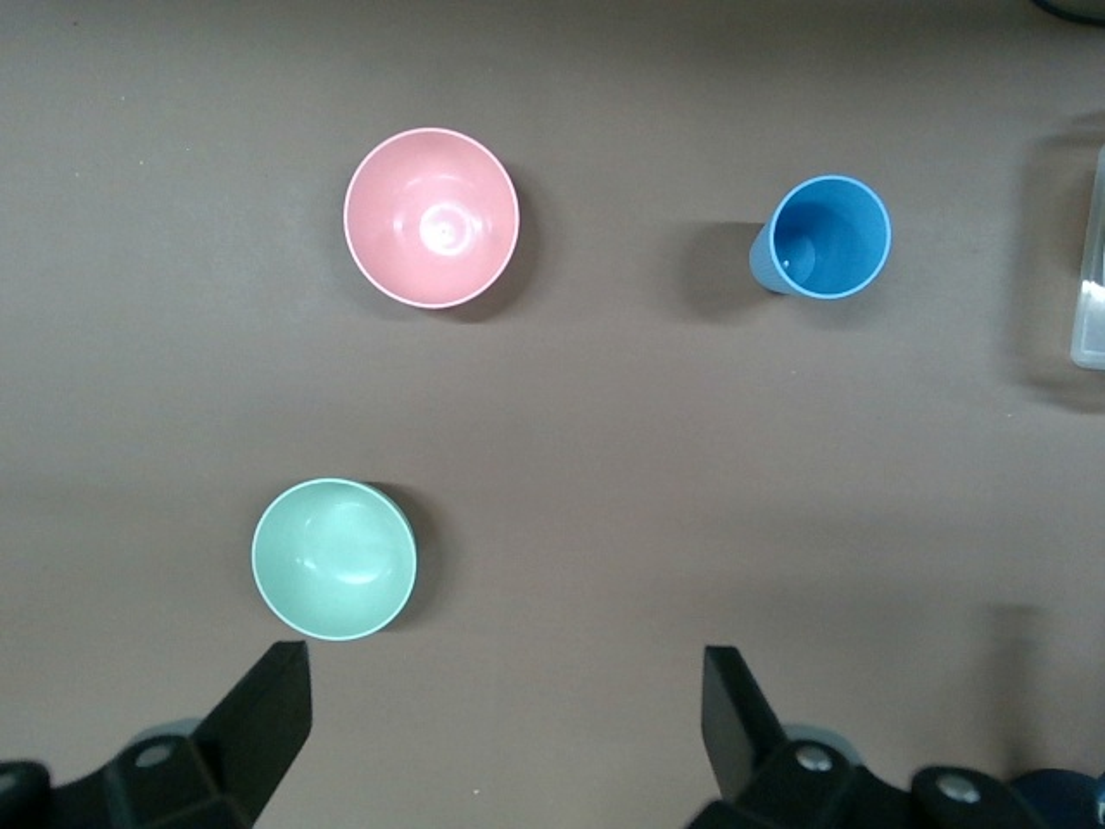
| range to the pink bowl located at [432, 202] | 55 cm |
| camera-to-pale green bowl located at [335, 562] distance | 58 cm |
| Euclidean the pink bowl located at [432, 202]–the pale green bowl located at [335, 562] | 32 cm |
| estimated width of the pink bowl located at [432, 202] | 13 cm |
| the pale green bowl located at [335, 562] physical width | 13 cm |
